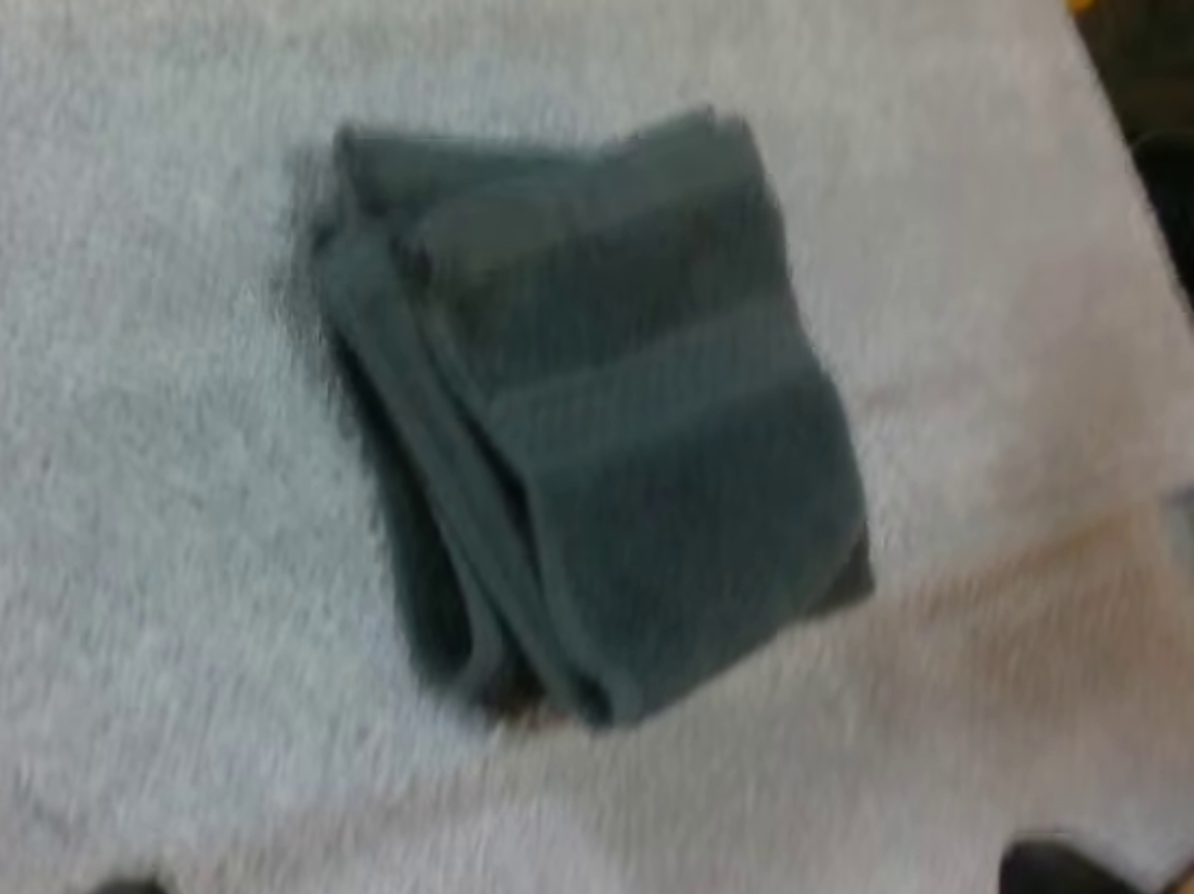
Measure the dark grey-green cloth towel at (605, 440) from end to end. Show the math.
Physical size ≈ 15.9 cm
Opposite edges: (522, 148), (678, 697)
Apparent size = √((678 − 522)² + (697 − 148)²) = 571 px
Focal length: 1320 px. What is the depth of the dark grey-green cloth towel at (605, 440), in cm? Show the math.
Depth = focal length × physical size / apparent size = 1320 × 15.9 / 571 = 36.8 cm
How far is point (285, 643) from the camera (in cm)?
28.9
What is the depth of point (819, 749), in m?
0.373
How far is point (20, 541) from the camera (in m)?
0.264
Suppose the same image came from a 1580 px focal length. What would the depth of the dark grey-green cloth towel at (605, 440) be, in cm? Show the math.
Depth = focal length × physical size / apparent size = 1580 × 15.9 / 571 = 44.0 cm
